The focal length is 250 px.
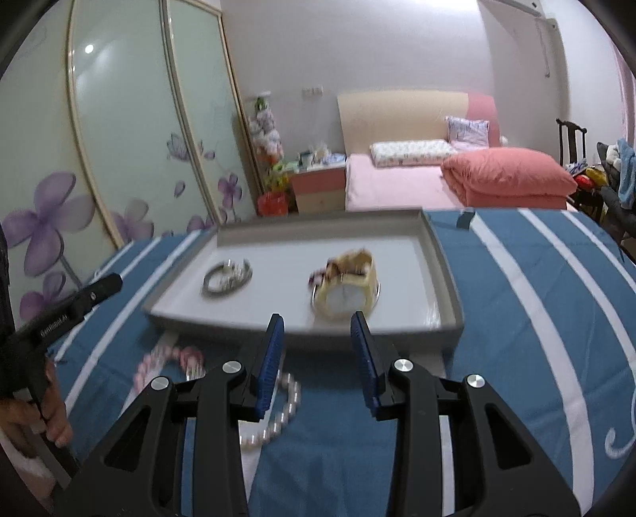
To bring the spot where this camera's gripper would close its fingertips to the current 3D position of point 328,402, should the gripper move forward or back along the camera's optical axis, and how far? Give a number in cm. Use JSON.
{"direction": "forward", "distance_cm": 2.8}

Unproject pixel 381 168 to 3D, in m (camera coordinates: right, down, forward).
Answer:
(0.447, -0.634, 1.618)

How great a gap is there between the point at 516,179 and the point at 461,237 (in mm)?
915

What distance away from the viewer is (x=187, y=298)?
0.290 m

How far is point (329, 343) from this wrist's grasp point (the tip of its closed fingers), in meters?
0.056

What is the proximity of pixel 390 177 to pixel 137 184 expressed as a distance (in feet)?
4.755

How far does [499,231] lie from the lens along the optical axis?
289mm

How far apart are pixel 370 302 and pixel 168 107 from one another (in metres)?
1.607

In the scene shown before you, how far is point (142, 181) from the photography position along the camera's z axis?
0.976 meters

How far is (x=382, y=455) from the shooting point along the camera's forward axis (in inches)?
4.55

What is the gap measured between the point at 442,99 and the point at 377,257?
6.936 feet

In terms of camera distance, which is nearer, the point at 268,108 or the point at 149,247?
the point at 149,247

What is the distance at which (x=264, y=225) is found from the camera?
0.371 meters

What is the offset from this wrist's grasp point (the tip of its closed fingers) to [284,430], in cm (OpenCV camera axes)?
(-2.5, 8.6, 1.4)

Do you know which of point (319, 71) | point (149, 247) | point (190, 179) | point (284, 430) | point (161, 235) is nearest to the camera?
point (284, 430)

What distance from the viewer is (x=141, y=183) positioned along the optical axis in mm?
968

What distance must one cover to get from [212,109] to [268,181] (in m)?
0.839

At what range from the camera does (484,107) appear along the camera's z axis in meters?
1.493

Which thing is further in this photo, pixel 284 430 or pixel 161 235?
pixel 161 235

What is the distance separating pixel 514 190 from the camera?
0.812m

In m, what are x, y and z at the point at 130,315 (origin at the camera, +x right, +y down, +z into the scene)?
(-0.278, 0.085, 0.279)

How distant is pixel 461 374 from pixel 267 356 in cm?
15.4

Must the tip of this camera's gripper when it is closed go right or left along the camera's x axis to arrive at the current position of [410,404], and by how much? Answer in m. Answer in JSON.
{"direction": "right", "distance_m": 0.025}

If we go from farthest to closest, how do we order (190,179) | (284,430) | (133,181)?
(190,179), (133,181), (284,430)

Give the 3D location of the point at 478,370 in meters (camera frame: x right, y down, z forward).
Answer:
(0.125, 0.088, 0.147)

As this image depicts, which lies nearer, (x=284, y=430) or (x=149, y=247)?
(x=284, y=430)

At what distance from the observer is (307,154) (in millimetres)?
2005
